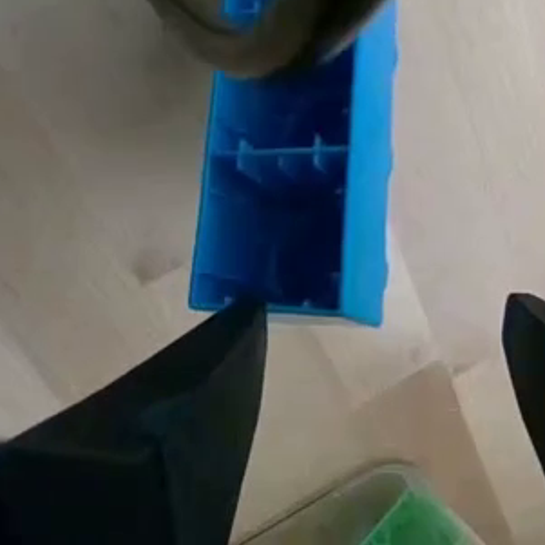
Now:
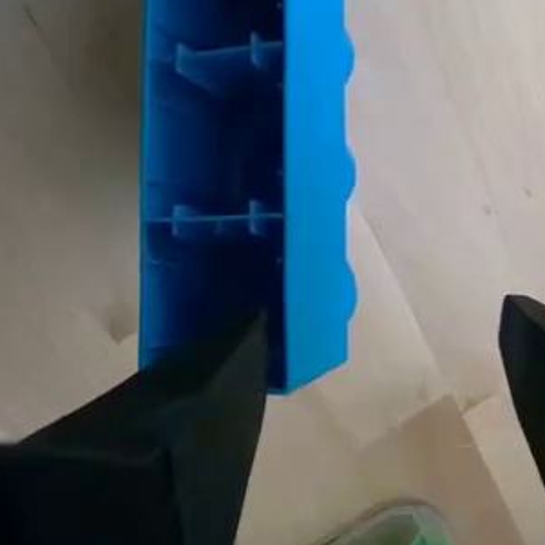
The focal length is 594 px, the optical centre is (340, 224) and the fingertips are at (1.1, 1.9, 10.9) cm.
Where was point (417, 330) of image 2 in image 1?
[414, 296]
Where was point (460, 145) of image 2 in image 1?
[464, 126]
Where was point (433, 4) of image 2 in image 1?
out of view
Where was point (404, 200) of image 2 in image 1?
[413, 171]
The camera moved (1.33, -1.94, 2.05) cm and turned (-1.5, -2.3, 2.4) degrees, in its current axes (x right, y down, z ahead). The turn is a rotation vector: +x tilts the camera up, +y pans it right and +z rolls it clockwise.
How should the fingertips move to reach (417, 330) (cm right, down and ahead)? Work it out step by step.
Same point in image 1: (414, 296)
Lens distortion: small
Corrected for the turn = (414, 296) rotated by (1.5, 2.3, -2.4) degrees = (441, 277)
Parallax in y = 277 - 330 = -53 px
Pixels from centre = 277 - 224 = 53 px
Depth = (focal length * move down - pixels from centre * move ahead) / parallax = (594 * (-1.94) - 53 * 2.05) / (-53) = (-1152.36 - 108.65) / (-53) = -1261.01 / (-53) = 23.8 cm
Right of the camera = (x - centre x) * depth / focal length = (417 - 340) * 23.8 / 594 = 3.1 cm
Down from the camera = (y - centre y) * depth / focal length = (330 - 224) * 23.8 / 594 = 4.2 cm
From the fingertips = (right, down, depth) - fingertips = (3.1, 4.2, 23.8) - (1.1, 1.9, 10.9) = (2.0, 2.3, 12.9) cm
Between the fingers? no
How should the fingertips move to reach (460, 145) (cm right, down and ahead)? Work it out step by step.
Same point in image 1: (464, 126)
Lens distortion: small
Corrected for the turn = (464, 126) rotated by (1.5, 2.3, -2.4) degrees = (485, 103)
Parallax in y = 103 - 145 = -42 px
Pixels from centre = 103 - 224 = -121 px
Depth = (focal length * move down - pixels from centre * move ahead) / parallax = (594 * (-1.94) - (-121) * 2.05) / (-42) = (-1152.36 - (-248.05)) / (-42) = -904.31 / (-42) = 21.5 cm
Right of the camera = (x - centre x) * depth / focal length = (460 - 340) * 21.5 / 594 = 4.3 cm
Down from the camera = (y - centre y) * depth / focal length = (145 - 224) * 21.5 / 594 = -2.9 cm
From the fingertips = (right, down, depth) - fingertips = (4.3, -2.9, 21.5) - (1.1, 1.9, 10.9) = (3.2, -4.8, 10.6) cm
Between the fingers? no
